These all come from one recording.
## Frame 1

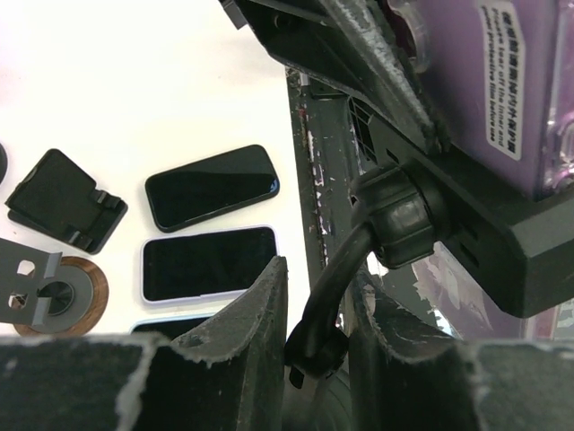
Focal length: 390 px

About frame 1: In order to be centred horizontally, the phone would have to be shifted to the right.
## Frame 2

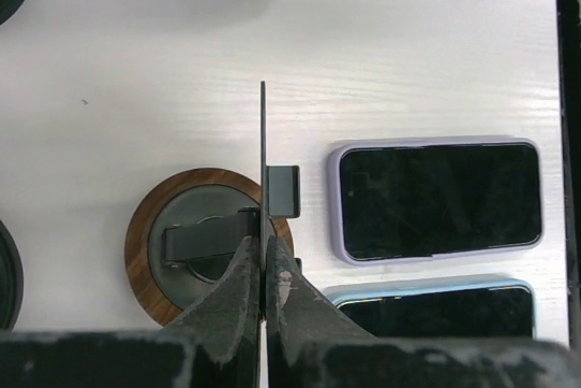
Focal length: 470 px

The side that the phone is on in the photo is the right.
